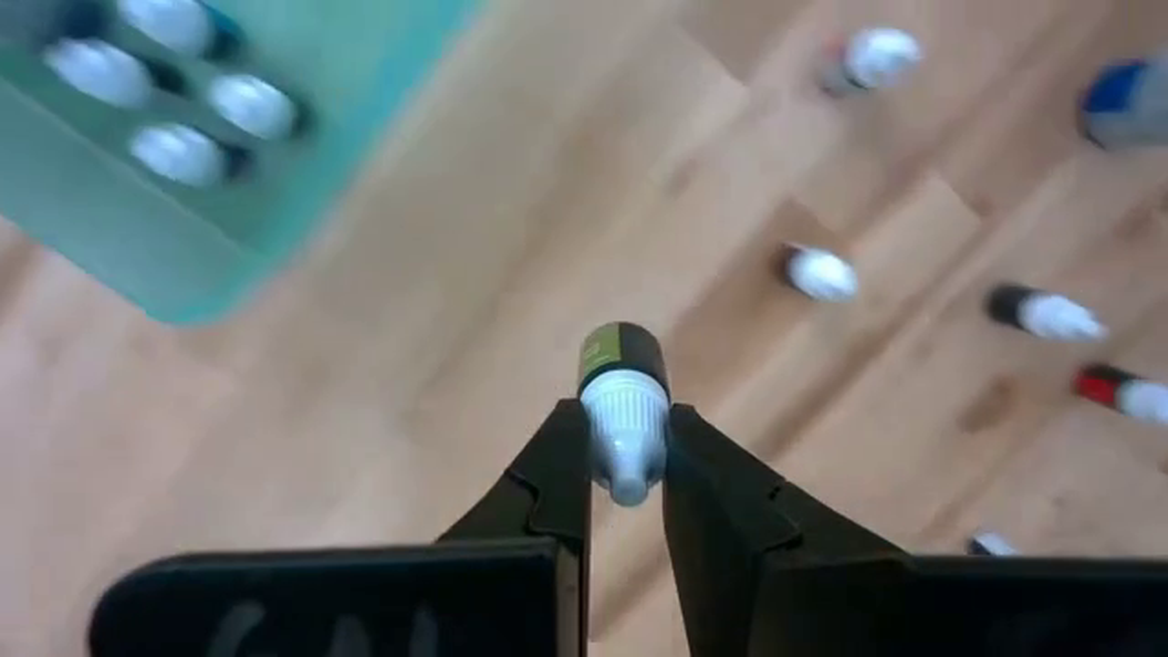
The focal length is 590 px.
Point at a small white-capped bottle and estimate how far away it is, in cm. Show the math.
Position in the image: (822, 274)
Endpoints: (787, 264), (858, 287)
Size in pixels = √((858 - 787)² + (287 - 264)²) = 75 px
True size ≈ 3.0 cm
Distance = focal length · true size / size in pixels = 590 · 3.0 / 75 = 23.6 cm
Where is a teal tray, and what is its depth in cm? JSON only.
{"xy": [179, 245], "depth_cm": 24.4}
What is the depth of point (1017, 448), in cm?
29.9
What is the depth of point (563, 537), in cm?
6.0
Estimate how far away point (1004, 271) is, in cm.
27.3
